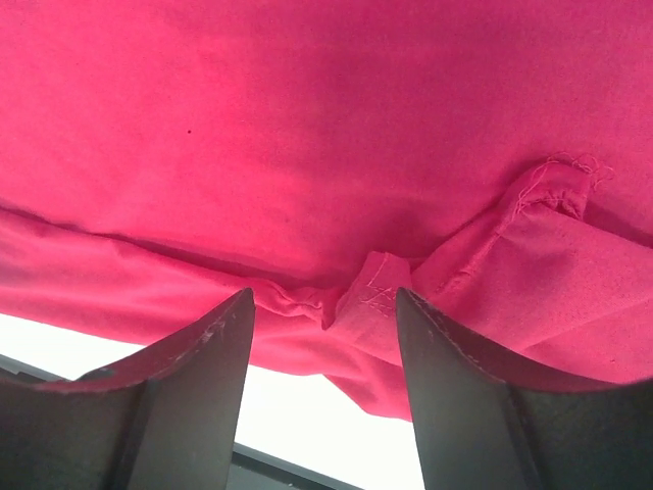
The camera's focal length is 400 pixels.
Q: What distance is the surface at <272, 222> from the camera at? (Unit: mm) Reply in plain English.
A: The estimated depth of the surface at <272, 222> from the camera is 197 mm.
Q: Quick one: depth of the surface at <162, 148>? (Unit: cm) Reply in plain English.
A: Looking through the camera, the surface at <162, 148> is about 19.0 cm away.
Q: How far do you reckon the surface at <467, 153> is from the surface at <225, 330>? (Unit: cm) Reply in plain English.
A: The 3D distance between the surface at <467, 153> and the surface at <225, 330> comes to 11.0 cm.
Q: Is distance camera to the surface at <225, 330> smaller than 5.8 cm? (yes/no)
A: no
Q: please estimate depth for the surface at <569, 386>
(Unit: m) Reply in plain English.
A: Measured from the camera, the surface at <569, 386> is 0.061 m away.
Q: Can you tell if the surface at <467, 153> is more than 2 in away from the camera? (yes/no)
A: yes
